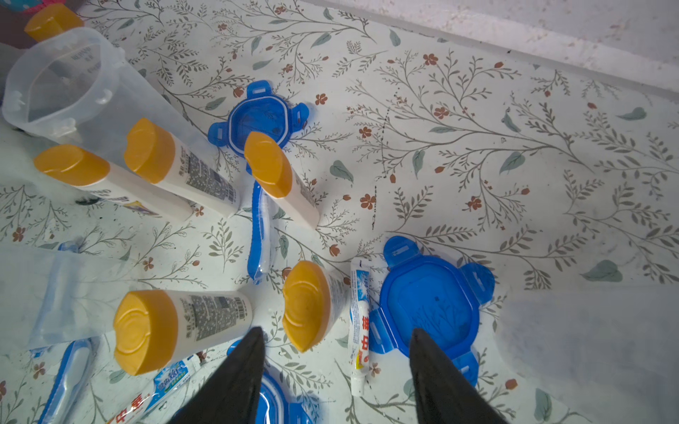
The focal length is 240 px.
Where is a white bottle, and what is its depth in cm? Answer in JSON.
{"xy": [161, 159], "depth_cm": 17.1}
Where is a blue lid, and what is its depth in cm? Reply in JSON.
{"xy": [432, 296], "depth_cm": 21.6}
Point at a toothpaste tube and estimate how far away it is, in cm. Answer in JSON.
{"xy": [359, 327], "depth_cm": 20.9}
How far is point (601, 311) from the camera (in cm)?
20.4
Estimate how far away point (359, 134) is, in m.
0.284
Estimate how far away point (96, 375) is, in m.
0.240
